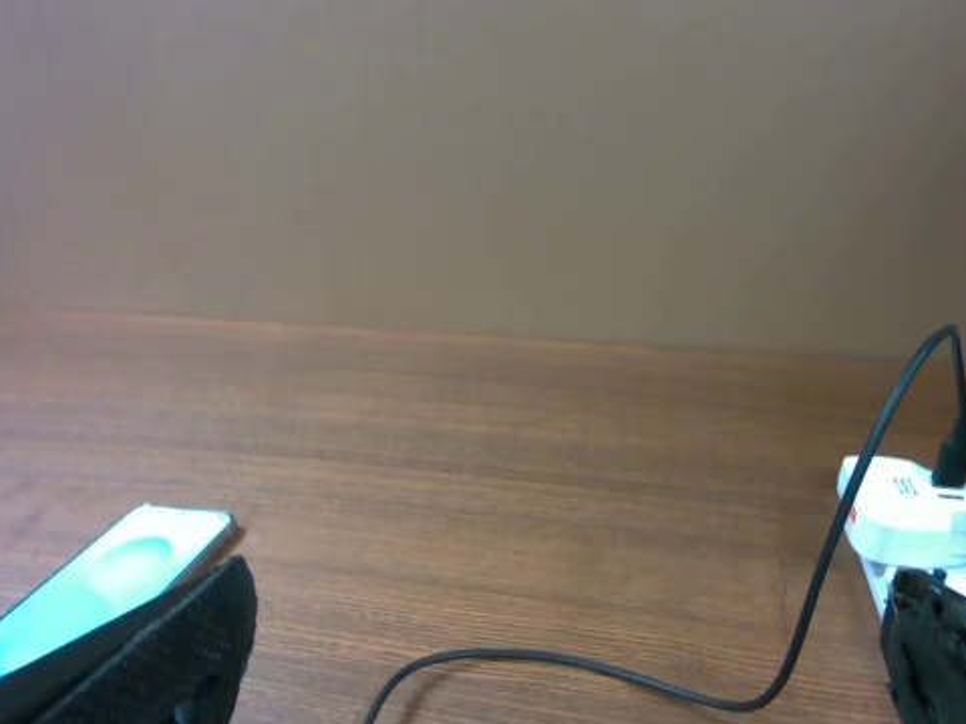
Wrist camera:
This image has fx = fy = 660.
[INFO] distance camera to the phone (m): 0.362
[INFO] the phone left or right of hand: left
